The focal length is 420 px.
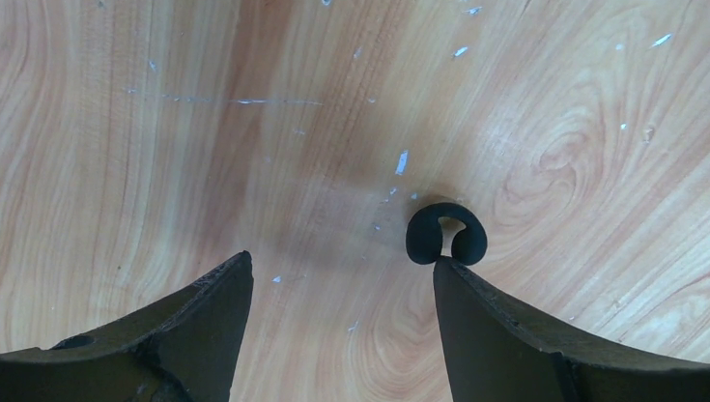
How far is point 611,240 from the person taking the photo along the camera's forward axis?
0.493 feet

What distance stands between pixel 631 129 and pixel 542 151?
2.6 cm

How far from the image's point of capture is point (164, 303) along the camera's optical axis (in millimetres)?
94

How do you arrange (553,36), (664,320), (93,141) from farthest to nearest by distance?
(664,320), (93,141), (553,36)

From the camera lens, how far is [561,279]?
0.526 feet

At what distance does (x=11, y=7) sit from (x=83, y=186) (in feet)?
0.192

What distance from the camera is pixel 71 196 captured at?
0.151m

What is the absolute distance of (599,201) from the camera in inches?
5.62

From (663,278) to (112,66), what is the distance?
0.206 m

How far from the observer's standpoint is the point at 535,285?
162 millimetres

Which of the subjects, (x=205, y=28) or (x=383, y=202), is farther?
(x=383, y=202)

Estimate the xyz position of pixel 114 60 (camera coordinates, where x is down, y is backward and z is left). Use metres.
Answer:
(-0.043, -0.126, 0.073)

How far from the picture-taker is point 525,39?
118mm

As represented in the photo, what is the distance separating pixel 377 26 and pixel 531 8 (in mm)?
42

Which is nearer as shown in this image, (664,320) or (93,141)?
(93,141)

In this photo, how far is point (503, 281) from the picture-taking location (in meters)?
0.162

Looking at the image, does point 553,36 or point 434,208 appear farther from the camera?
point 434,208

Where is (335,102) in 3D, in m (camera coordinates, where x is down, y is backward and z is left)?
(-0.030, -0.130, 0.006)

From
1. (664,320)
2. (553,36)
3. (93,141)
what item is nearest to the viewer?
(553,36)

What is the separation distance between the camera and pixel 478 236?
0.144 meters

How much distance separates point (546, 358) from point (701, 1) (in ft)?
0.353

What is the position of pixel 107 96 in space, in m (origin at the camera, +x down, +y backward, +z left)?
(-0.033, -0.132, 0.079)

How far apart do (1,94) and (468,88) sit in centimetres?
14.8
